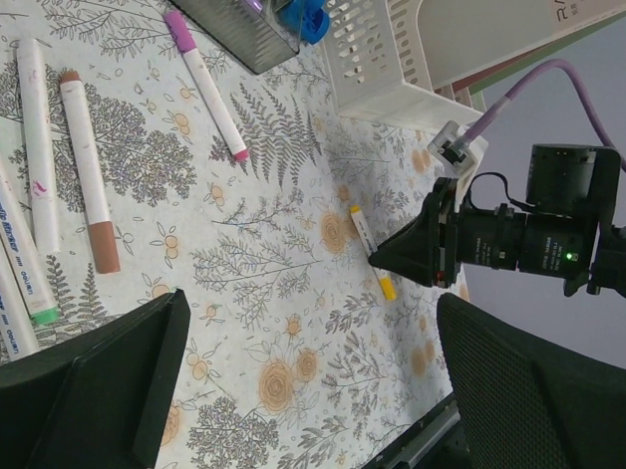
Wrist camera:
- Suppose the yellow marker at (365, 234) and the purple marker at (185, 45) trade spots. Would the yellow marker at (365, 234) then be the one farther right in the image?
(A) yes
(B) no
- B
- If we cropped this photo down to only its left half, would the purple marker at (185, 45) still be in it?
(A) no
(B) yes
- B
